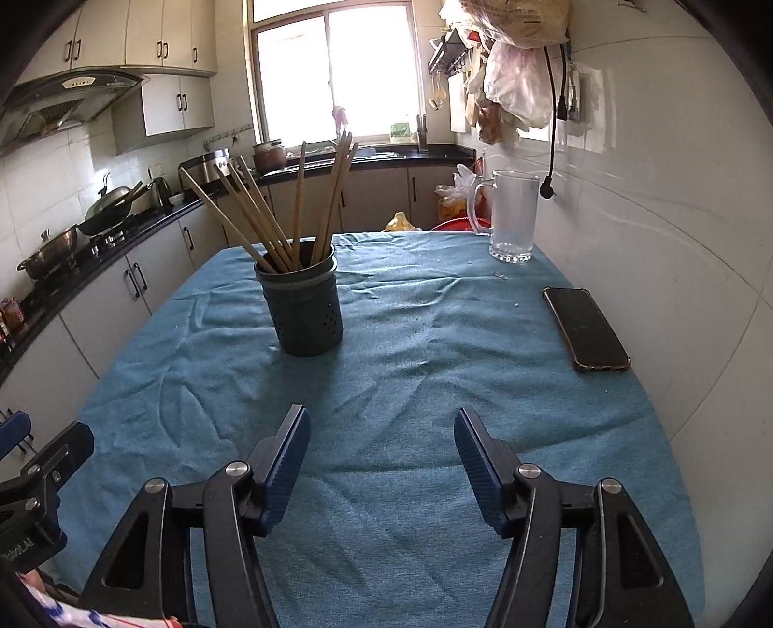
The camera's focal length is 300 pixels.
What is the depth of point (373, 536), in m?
0.164
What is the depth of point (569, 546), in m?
0.134
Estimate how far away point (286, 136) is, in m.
1.736
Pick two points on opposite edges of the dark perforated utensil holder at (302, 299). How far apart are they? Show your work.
Actual span ~ 7.0 cm
Edges: (270, 313), (338, 297)
Span in the image = sqrt((338 - 270)**2 + (313 - 297)**2) = 70 px
